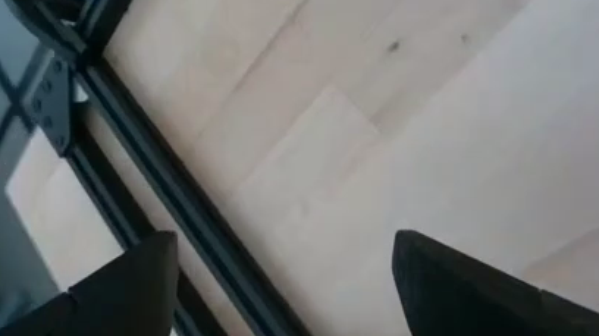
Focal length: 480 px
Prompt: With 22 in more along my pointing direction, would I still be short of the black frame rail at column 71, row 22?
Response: no

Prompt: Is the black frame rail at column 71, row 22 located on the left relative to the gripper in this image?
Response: yes

